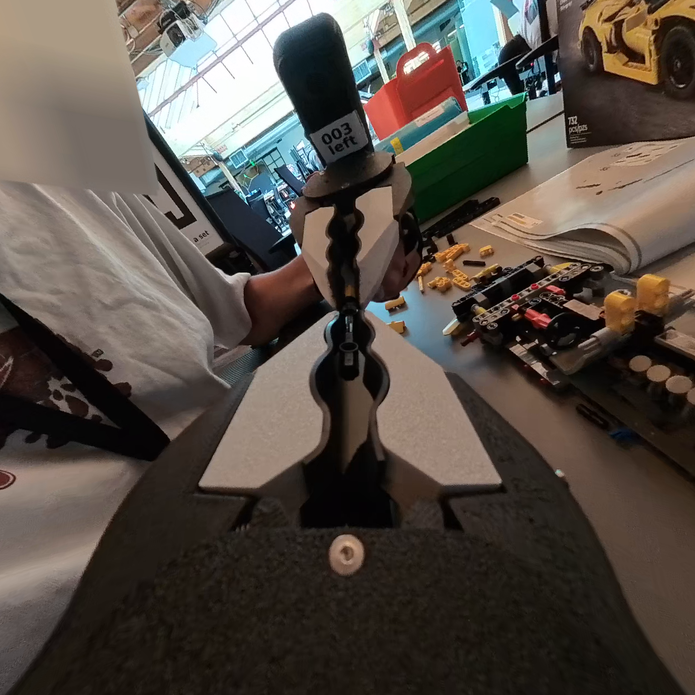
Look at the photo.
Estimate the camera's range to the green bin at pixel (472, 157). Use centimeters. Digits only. 50.5
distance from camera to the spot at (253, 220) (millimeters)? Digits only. 1578
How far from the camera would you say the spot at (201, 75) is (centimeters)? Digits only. 470.7
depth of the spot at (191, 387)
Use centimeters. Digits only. 29.1
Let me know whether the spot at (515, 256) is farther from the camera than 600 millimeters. no
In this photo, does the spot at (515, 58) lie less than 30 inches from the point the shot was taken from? no
